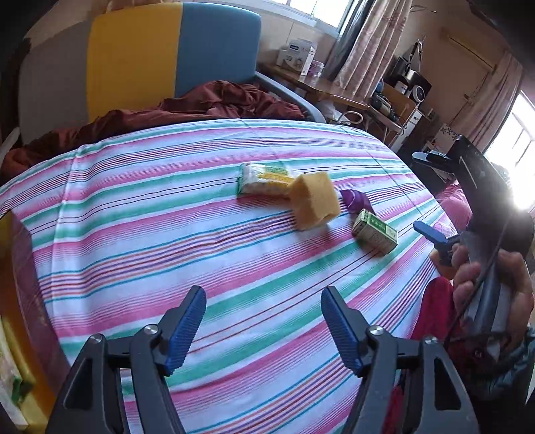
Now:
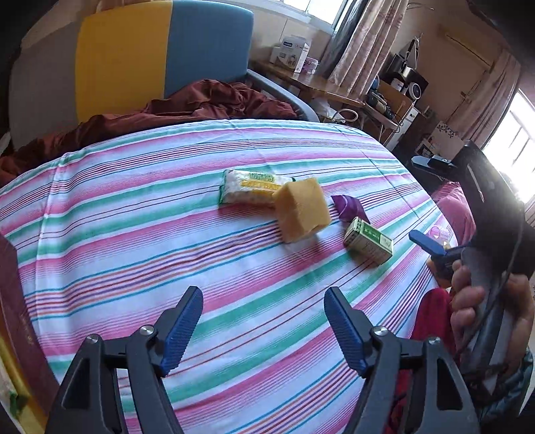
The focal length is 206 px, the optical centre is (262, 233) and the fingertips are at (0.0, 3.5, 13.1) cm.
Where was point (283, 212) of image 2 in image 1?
[298, 202]
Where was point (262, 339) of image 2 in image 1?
[280, 317]
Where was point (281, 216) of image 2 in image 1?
[295, 206]
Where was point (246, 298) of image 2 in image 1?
[264, 278]
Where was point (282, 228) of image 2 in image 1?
[297, 217]
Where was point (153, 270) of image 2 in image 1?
[176, 251]
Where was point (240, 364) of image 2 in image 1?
[259, 340]
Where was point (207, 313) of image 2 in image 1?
[228, 292]
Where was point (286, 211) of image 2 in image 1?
[300, 201]
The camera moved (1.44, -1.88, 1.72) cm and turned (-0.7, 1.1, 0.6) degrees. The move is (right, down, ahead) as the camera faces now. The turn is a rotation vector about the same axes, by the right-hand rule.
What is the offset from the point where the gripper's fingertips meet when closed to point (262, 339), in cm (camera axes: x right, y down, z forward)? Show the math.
In image 1: (280, 317)
Lens distortion: too large to triangulate
Depth by eye ~ 17.2 cm
Right of the camera ~ 0.0 cm
Down from the camera ~ 9.7 cm
From the fingertips = (right, down, depth) - fingertips = (0.0, 9.7, 17.2) - (0.0, 3.5, 13.1) = (0.0, 6.2, 4.1) cm
Is that point where the fingertips would close? no
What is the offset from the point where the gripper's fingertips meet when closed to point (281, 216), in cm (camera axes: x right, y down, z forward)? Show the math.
In image 1: (295, 206)
Lens distortion: too large to triangulate
Depth by eye ~ 23.7 cm
Right of the camera = (x - centre x) * depth / focal length = (281 - 262) * 23.7 / 206 = 2.2 cm
Down from the camera = (y - centre y) * depth / focal length = (216 - 233) * 23.7 / 206 = -2.0 cm
From the fingertips = (right, down, depth) - fingertips = (2.2, -2.0, 23.7) - (0.0, 3.5, 13.1) = (2.2, -5.5, 10.6) cm
Is that point where the fingertips would close? no
